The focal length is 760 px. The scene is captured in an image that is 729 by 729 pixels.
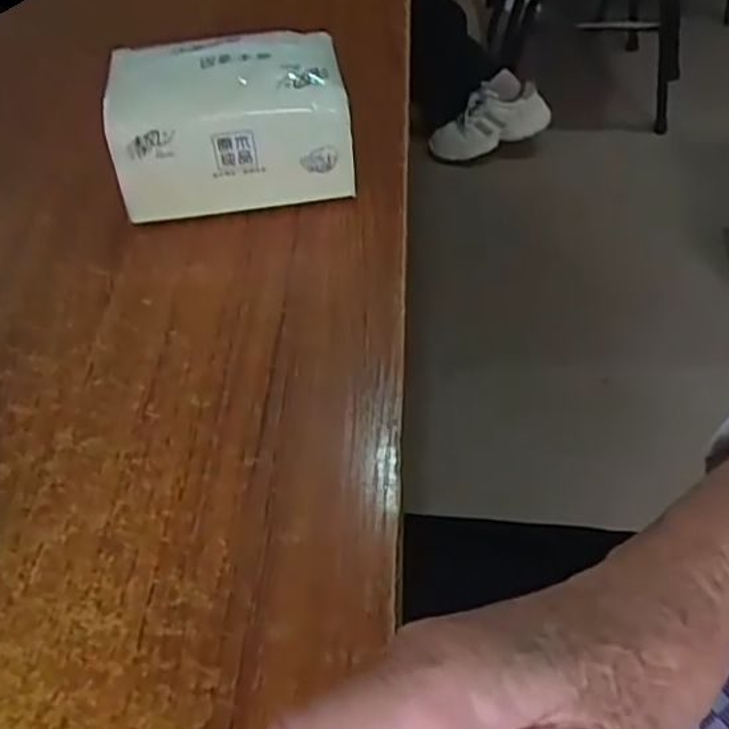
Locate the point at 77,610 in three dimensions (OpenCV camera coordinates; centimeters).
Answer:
(-11.1, 9.5, 29.4)

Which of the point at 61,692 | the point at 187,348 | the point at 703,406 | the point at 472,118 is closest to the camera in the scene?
the point at 61,692

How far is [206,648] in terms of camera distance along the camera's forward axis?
0.28 meters

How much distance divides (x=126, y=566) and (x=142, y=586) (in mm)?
12

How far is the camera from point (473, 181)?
1534 mm

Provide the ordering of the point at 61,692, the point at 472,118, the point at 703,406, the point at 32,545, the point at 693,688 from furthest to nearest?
the point at 472,118 → the point at 703,406 → the point at 32,545 → the point at 61,692 → the point at 693,688

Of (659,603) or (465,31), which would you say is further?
(465,31)

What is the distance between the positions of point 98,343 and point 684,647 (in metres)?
0.30

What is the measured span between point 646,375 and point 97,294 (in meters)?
0.93

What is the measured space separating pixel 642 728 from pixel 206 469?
20.7cm

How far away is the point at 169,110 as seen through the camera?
1.326ft

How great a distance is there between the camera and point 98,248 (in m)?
0.44

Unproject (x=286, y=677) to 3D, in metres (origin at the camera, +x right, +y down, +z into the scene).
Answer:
(-0.028, 0.113, 0.273)

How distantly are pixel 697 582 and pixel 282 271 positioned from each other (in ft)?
0.90

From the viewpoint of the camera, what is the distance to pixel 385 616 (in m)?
0.29

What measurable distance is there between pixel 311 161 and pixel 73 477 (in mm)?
215

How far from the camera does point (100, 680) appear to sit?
276 millimetres

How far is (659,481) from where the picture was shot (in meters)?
1.27

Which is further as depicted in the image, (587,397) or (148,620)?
(587,397)

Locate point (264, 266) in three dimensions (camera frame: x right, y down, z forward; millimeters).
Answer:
(-56, -55, 427)

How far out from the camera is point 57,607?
0.968 ft

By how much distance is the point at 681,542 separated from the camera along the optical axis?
0.762ft

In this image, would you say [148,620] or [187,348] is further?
[187,348]
